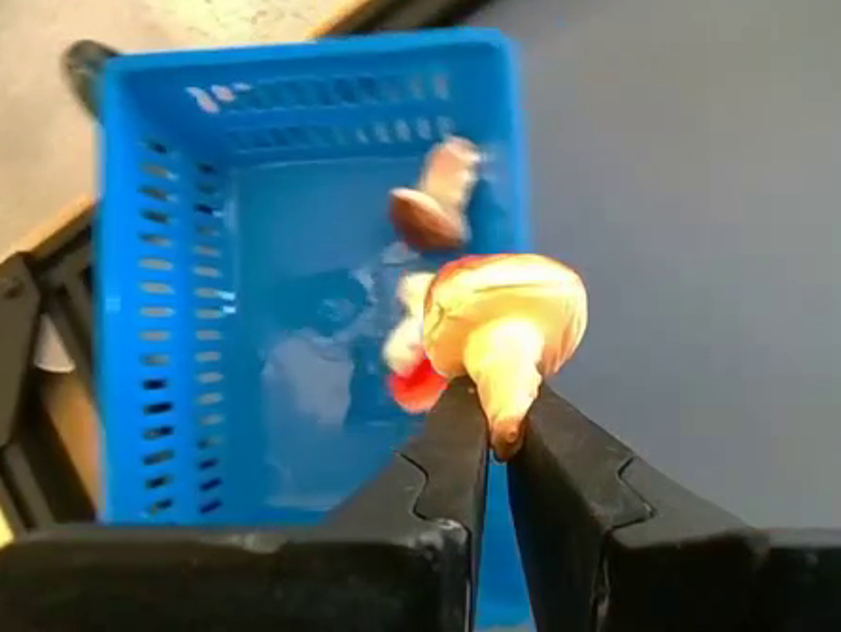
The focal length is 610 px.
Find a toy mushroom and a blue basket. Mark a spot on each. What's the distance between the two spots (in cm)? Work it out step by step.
Toy mushroom: at (428, 218), depth ~ 19.6 cm
Blue basket: at (263, 139), depth ~ 20.5 cm
Offset in the image plane ~ 6.2 cm
Depth offset = 20.5 - 19.6 = 0.9 cm
Straight-line distance = sqrt(offset in the image plane**2 + depth offset**2) = sqrt(6.2**2 + 0.9**2) = 6.3 cm
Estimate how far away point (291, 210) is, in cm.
22.0
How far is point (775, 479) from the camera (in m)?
0.197
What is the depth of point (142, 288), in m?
0.178
